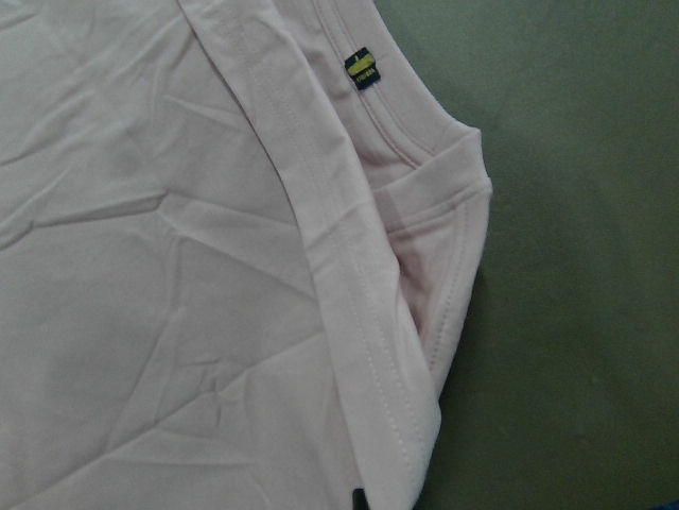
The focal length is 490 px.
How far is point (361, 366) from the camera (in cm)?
19.1
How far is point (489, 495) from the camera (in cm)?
20.6
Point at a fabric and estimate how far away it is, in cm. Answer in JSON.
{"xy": [241, 234], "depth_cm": 22.6}
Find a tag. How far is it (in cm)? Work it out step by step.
Pixel: (362, 68)
Edges: (354, 54), (372, 83)
Apparent size = √((372 − 354)² + (83 − 54)²) = 34 px
Real size ≈ 1.5 cm
Distance = focal length × real size ÷ apparent size = 490 × 1.5 ÷ 34 = 21.6 cm
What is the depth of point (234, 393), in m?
0.224
